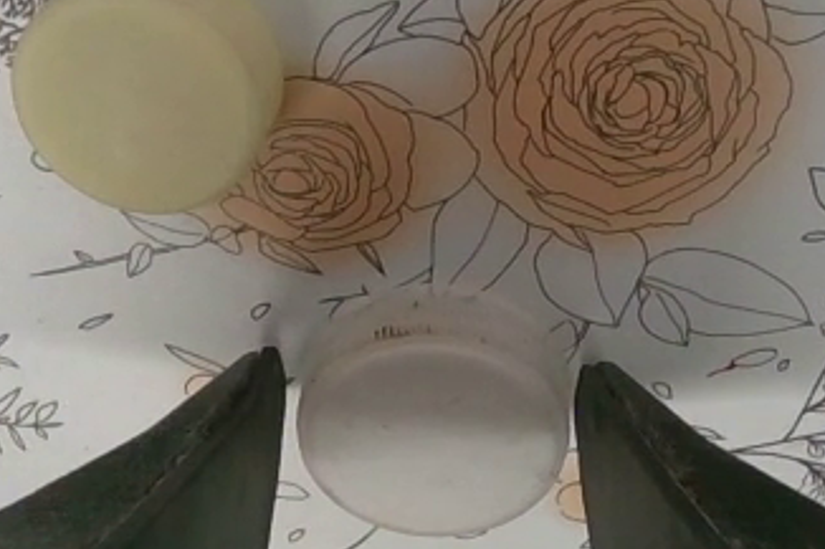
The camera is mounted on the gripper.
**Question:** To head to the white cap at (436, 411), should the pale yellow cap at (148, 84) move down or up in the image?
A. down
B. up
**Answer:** A.

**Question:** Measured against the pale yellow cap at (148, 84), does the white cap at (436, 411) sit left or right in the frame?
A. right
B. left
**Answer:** A.

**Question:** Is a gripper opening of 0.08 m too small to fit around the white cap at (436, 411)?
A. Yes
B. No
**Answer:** B.

